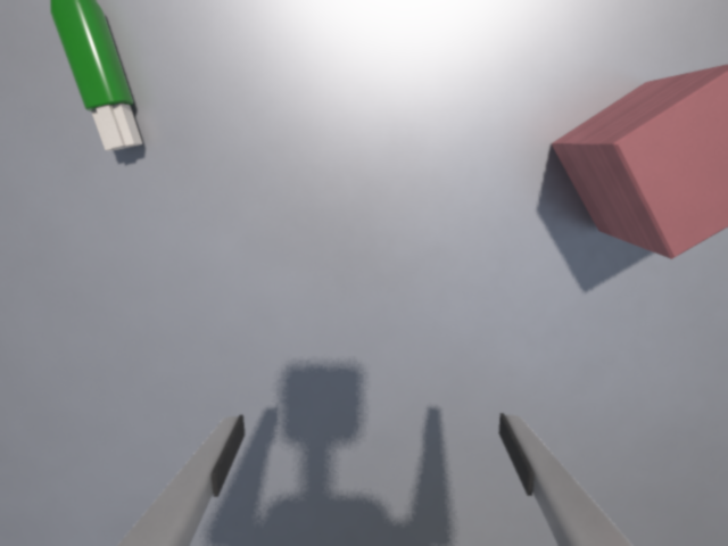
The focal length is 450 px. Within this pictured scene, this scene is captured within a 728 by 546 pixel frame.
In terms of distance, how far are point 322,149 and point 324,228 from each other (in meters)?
0.03

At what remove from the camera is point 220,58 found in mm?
173

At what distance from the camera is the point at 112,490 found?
0.23 metres

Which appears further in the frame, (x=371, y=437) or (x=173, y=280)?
(x=371, y=437)

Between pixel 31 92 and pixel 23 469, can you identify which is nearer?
pixel 31 92

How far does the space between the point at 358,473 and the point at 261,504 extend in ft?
0.17

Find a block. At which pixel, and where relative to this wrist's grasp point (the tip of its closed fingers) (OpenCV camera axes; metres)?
[656, 163], offset (0.085, -0.073, 0.013)

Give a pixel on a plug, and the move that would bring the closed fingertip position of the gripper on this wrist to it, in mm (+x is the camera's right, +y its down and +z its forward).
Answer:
(97, 69), offset (-97, -113, 40)

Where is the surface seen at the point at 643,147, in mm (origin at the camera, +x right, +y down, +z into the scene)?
(82, -37, 133)

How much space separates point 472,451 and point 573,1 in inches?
7.69

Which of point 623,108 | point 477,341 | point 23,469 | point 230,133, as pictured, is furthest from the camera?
point 23,469

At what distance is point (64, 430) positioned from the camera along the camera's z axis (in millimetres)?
220

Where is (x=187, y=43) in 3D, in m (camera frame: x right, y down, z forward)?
(-0.067, -0.087, 0.172)

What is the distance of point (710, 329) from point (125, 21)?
273 mm

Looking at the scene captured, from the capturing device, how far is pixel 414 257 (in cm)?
19.4

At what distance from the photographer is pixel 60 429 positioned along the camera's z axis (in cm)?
22.0

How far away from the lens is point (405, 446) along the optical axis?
220mm

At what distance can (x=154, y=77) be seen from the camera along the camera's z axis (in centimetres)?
17.5

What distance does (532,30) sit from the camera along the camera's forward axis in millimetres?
169
